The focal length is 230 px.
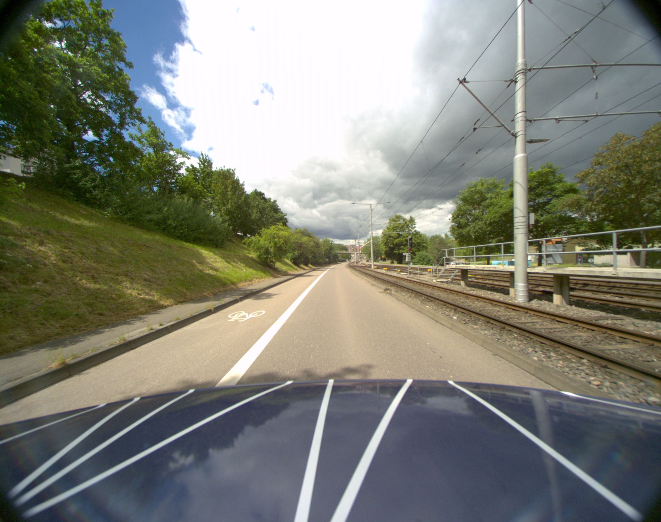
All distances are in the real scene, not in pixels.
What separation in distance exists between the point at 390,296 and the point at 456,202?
928 inches

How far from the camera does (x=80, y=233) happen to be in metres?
9.16

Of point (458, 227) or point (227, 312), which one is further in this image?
point (458, 227)

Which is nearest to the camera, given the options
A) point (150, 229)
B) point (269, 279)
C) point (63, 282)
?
point (63, 282)

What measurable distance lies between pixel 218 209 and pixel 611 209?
3600cm

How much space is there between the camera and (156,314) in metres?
7.16

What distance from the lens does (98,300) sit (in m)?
6.31

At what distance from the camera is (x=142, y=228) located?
14909 millimetres

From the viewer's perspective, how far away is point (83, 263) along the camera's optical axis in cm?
741

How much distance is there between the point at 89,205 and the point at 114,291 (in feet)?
38.1

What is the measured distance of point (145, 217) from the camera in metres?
15.3

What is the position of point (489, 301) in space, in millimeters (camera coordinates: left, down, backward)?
(-5219, 1265, -7683)

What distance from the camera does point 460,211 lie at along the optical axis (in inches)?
1093

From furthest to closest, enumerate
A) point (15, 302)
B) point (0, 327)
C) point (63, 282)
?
1. point (63, 282)
2. point (15, 302)
3. point (0, 327)

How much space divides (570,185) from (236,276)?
25.9m

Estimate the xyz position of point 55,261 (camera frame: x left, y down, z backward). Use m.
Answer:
(7.94, -0.07, -6.68)

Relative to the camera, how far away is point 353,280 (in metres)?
18.6

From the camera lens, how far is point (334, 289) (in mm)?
13128

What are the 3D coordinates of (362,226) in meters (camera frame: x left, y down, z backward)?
(-5.04, -6.12, -38.17)

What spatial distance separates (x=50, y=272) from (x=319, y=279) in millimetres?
16519

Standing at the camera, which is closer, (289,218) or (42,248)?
(42,248)

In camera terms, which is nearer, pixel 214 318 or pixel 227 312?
pixel 214 318

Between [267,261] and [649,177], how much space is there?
27.4m
